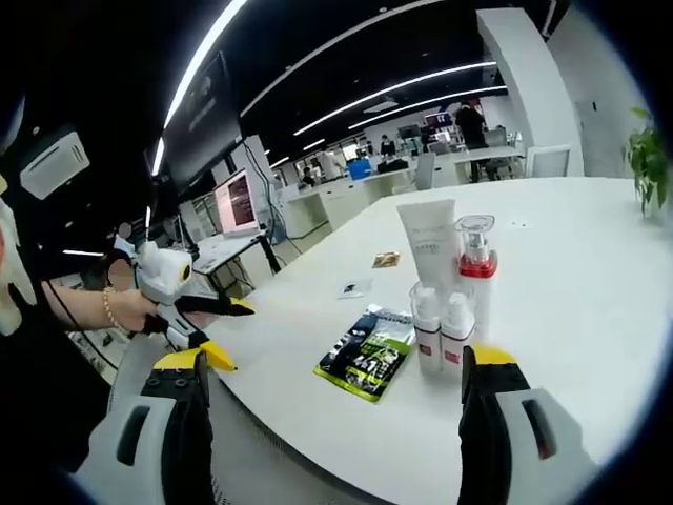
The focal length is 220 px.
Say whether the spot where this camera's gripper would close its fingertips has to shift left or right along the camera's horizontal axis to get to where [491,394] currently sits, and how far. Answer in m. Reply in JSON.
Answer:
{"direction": "right", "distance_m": 0.045}

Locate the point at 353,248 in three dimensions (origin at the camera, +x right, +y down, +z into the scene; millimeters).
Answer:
(62, -12, 689)

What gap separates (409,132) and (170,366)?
18.591 ft

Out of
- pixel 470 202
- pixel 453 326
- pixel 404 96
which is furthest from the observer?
pixel 404 96

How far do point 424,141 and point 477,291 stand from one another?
5.148 meters

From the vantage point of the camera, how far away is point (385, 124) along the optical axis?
4.897 meters

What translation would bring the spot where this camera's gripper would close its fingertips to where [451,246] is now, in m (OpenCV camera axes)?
(0.104, -0.061, 0.068)

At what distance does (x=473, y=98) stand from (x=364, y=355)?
637.2cm

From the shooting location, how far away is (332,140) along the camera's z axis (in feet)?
16.788

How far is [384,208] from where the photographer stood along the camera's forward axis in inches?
39.76

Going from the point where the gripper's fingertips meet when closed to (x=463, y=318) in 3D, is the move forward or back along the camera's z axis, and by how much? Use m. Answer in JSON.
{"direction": "forward", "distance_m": 0.033}

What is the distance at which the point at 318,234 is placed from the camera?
12.395 ft

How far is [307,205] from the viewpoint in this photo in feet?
12.942

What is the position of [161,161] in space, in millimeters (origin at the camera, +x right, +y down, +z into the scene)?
(-2766, -1465, 2538)

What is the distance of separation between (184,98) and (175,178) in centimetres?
39.6

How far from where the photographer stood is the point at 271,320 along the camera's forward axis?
466mm

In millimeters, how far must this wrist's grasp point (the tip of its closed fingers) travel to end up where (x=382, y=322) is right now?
228

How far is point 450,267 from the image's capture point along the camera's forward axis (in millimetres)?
202

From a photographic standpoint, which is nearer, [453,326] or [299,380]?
[453,326]

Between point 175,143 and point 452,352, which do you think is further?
point 175,143

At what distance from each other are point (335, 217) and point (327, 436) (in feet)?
10.001

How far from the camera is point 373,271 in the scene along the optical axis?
0.511 metres

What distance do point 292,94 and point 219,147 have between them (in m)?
3.854

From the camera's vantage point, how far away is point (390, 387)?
22.7cm

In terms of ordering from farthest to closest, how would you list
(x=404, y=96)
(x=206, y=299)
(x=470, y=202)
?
(x=404, y=96), (x=470, y=202), (x=206, y=299)

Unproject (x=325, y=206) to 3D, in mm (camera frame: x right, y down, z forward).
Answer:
(-124, -673, 3198)

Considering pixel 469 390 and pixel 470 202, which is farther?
pixel 470 202
